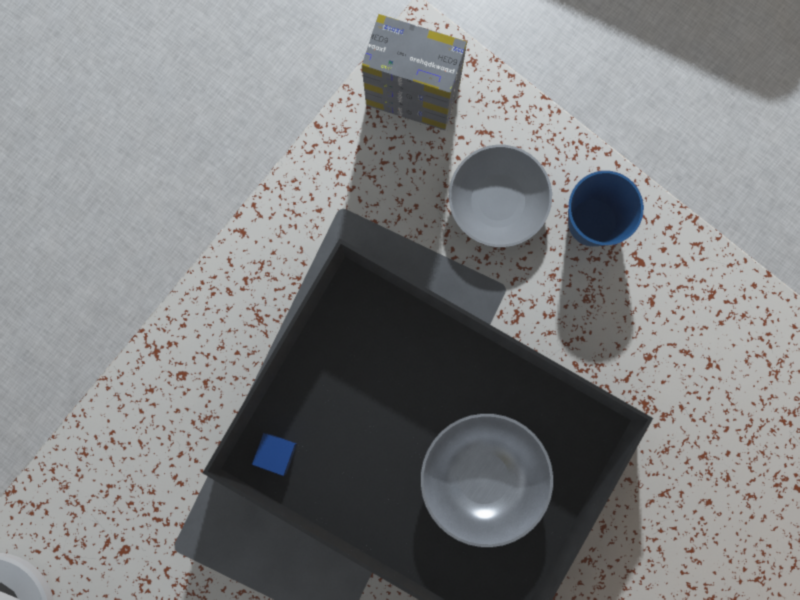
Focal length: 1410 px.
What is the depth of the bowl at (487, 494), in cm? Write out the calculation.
Real size ≈ 15.0 cm
Endpoints: (487, 414), (487, 546)
Size in the image = 546 − 414 = 132 px
Depth = focal length × real size / size in the image = 1410 × 15.0 / 132 = 160.2 cm
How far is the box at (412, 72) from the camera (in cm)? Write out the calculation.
Real size ≈ 10.7 cm
Endpoints: (364, 57), (458, 86)
Size in the image = √((458 − 364)² + (86 − 57)²) = 98 px
Depth = focal length × real size / size in the image = 1410 × 10.7 / 98 = 153.9 cm
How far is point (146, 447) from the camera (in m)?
1.670
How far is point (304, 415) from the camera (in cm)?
167.0
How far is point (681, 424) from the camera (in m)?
1.671
